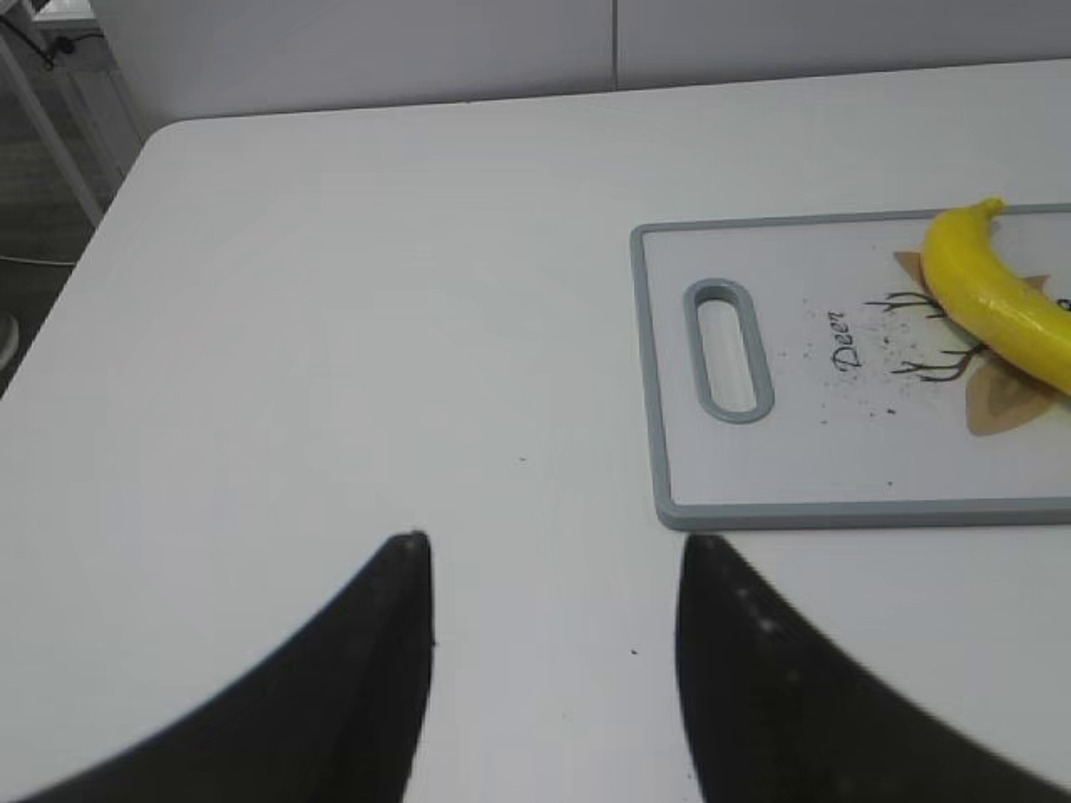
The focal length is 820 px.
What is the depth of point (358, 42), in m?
0.65
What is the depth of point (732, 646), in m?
0.09
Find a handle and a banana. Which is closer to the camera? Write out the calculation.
Handle: pixel (705, 291), depth: about 49.8 cm
Banana: pixel (983, 296), depth: about 43.7 cm
Comparison: 43.7 < 49.8
Closer: banana
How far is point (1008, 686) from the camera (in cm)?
33.6
